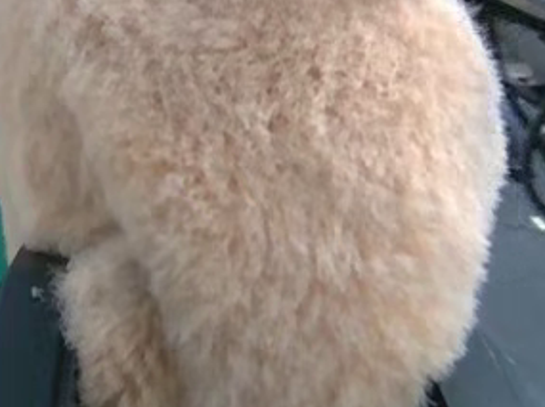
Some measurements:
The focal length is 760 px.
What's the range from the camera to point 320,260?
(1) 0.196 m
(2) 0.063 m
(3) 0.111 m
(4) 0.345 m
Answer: 2
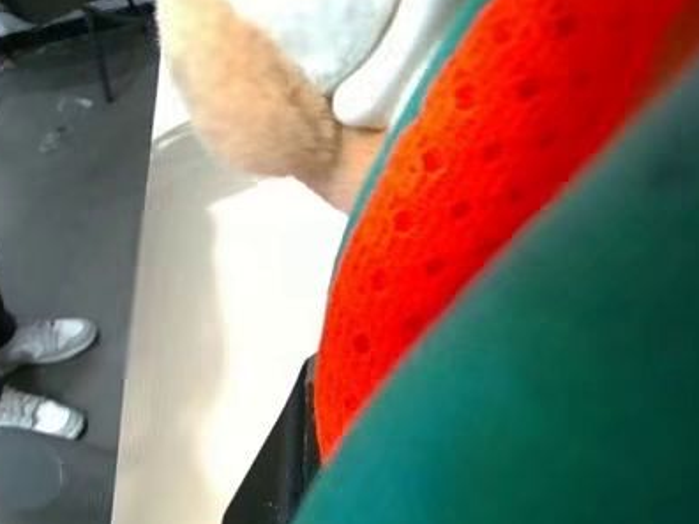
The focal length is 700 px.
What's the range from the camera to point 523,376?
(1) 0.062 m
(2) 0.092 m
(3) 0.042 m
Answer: 1
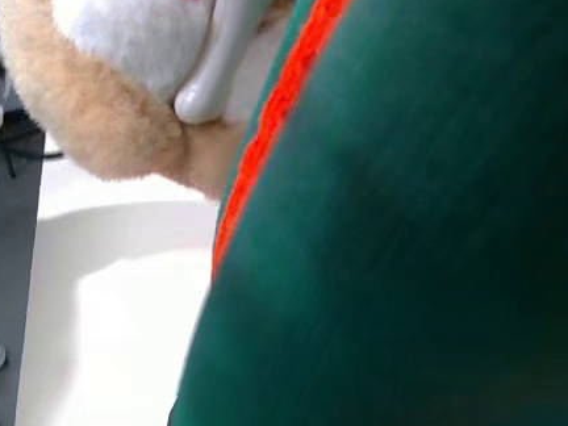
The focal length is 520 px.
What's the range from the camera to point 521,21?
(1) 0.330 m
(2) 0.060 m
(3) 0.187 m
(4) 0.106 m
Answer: 2
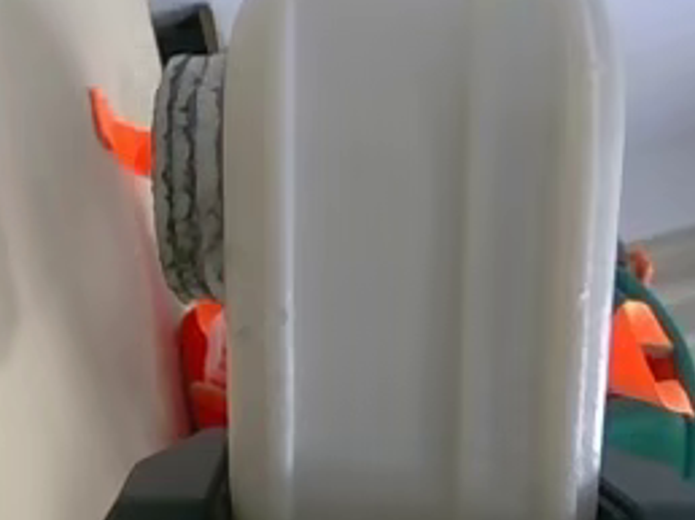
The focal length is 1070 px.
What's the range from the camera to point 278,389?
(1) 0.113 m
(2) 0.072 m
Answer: 2
